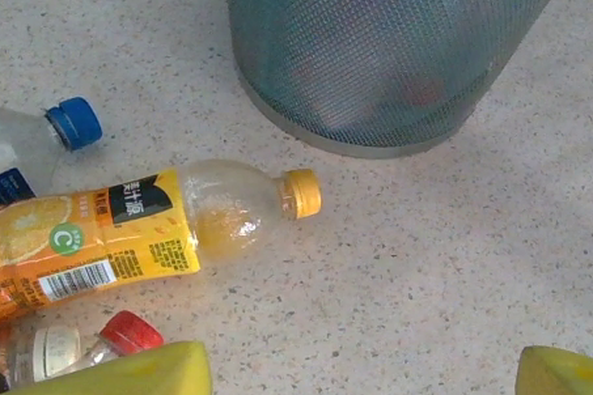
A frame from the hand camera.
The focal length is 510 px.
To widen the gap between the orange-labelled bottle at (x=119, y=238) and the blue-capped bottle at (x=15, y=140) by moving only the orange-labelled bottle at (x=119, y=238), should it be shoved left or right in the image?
right

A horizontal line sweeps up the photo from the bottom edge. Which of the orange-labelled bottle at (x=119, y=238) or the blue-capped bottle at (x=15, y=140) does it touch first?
the orange-labelled bottle

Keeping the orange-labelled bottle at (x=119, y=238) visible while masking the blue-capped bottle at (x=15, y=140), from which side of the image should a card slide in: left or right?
left

